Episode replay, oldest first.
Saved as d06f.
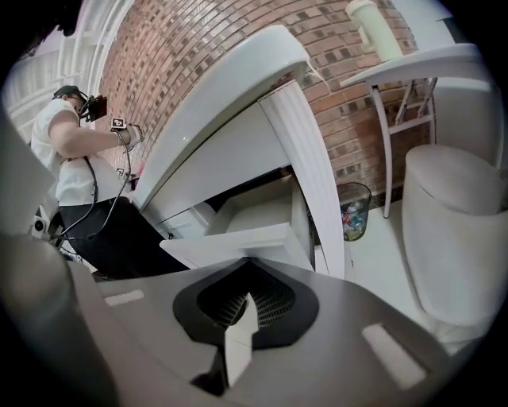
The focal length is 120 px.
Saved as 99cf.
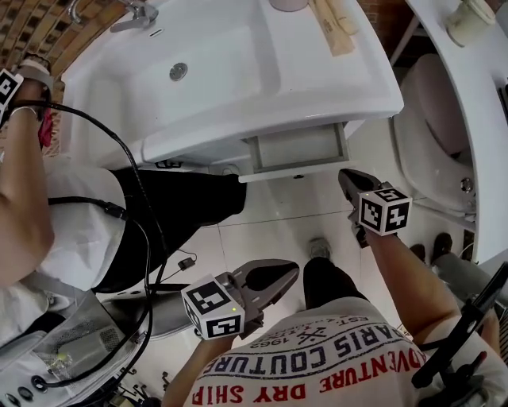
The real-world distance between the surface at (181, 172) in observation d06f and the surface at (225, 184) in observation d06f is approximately 3.8 inches.
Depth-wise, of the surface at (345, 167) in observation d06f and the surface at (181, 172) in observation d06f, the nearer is the surface at (181, 172) in observation d06f.
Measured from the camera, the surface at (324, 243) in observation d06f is 9.7 inches away.
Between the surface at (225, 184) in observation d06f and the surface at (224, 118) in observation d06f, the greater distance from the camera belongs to the surface at (225, 184) in observation d06f.
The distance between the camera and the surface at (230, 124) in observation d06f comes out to 5.7 inches.
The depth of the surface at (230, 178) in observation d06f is 8.2 inches.
